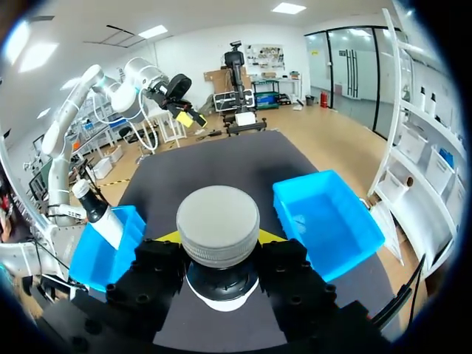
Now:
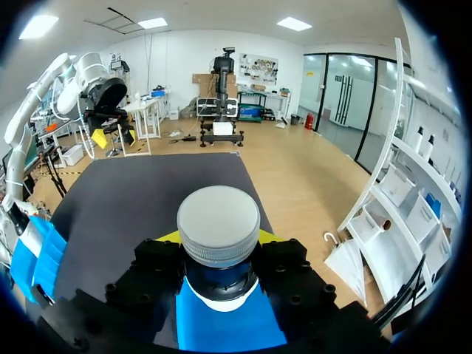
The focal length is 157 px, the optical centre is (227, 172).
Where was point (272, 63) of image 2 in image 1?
[277, 49]
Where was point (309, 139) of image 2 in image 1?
[326, 116]
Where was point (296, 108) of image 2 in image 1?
[309, 88]
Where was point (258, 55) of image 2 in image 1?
[261, 43]
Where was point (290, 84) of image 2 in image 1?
[298, 66]
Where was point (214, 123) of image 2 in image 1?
[236, 115]
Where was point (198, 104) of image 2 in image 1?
[215, 100]
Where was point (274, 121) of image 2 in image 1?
[290, 105]
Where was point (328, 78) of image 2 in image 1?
[332, 55]
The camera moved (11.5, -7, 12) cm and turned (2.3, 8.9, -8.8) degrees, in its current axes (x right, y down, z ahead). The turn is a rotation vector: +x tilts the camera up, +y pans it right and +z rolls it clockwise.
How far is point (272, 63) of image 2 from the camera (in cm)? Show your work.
Same point in image 1: (277, 49)
Lens distortion: too large to triangulate
Depth by eye: about 348.2 cm
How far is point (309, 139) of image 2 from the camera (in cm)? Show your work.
Same point in image 1: (326, 116)
Lens distortion: too large to triangulate
Depth by eye: about 304.3 cm
